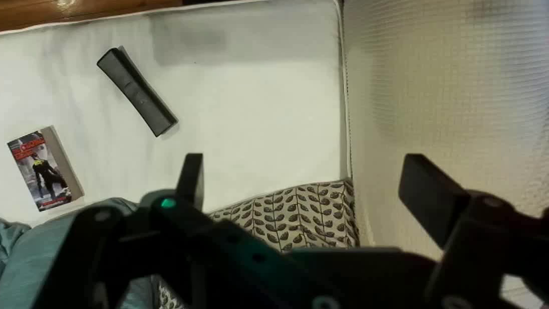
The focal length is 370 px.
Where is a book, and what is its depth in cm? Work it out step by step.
Position in the image: (38, 152)
Edges: (29, 133), (61, 204)
Size in the image = sqrt((61 - 29)^2 + (204 - 133)^2) = 78 px
True size ≈ 17.2 cm
Distance from the camera = focal length * true size / size in the image = 370 * 17.2 / 78 = 81.6 cm
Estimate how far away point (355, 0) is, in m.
0.585
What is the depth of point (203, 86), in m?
0.714
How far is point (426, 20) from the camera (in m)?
0.462
